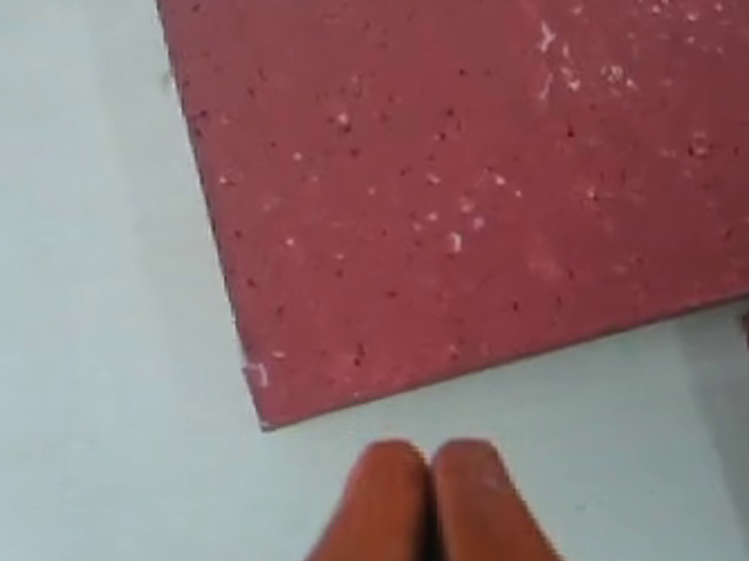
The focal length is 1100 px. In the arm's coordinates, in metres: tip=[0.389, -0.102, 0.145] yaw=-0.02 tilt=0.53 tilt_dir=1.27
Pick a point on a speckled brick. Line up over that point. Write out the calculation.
Speckled brick: pixel (550, 88)
Where the gripper would land: (320, 458)
Error right in the picture ≈ 0.047 m
Error up in the picture ≈ 0.083 m
Picture right, in the arm's axes = (cos(yaw), sin(yaw)) = (cos(-0.02), sin(-0.02)) = (1.000, -0.020)
Picture up, in the arm's axes = (-sin(yaw), cos(yaw)) = (0.020, 1.000)
Move = error right · picture right + error up · picture up = 0.047 · (1.000, -0.020) + 0.083 · (0.020, 1.000) = (0.049, 0.082) m
Goal = tip + move = (0.389, -0.102) + (0.049, 0.082) = (0.438, -0.020) m
Length of the move = √(0.049² + 0.082²) = 0.096 m
Lined up before moving (within 0.02 m)? 0.096 ≥ 0.02, so no
